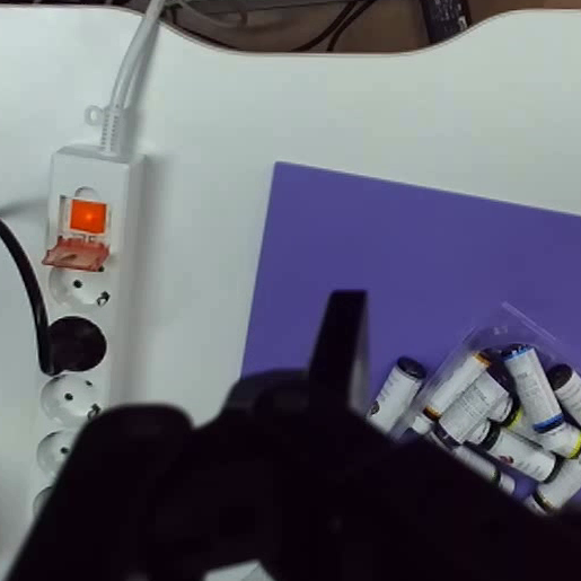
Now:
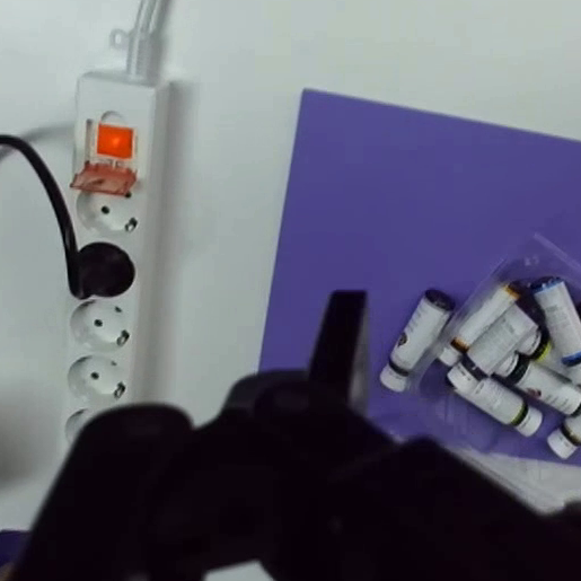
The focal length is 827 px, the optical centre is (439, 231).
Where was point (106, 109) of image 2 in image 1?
[80, 185]
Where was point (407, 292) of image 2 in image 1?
[380, 361]
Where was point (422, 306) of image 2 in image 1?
[394, 374]
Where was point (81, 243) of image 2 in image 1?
[52, 317]
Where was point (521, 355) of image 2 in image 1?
[493, 423]
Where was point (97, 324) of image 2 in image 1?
[67, 398]
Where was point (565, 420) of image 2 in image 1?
[538, 486]
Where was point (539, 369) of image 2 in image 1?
[511, 436]
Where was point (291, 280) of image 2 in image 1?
[264, 350]
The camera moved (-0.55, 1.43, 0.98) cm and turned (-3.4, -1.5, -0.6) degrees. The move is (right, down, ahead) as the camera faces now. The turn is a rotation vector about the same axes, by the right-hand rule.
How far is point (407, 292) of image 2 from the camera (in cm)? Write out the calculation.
In image 1: (380, 361)
Lens distortion: small
Corrected for the turn = (380, 361) rotated by (3.4, 1.5, 0.6) degrees = (401, 310)
Parallax in y = 310 - 292 = 18 px
Pixels from centre = 310 - 231 = 79 px
Depth = (focal length × move down - pixels from centre × move ahead) / parallax = (827 × 1.43 - 79 × 0.98) / 18 = (1182.61 - 77.42) / 18 = 1105.19 / 18 = 61.4 cm
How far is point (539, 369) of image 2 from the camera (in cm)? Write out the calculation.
In image 1: (511, 436)
Lens distortion: small
Corrected for the turn = (511, 436) rotated by (3.4, 1.5, 0.6) degrees = (530, 386)
Parallax in y = 386 - 369 = 17 px
Pixels from centre = 386 - 231 = 155 px
Depth = (focal length × move down - pixels from centre × move ahead) / parallax = (827 × 1.43 - 155 × 0.98) / 17 = (1182.61 - 151.9) / 17 = 1030.71 / 17 = 60.6 cm
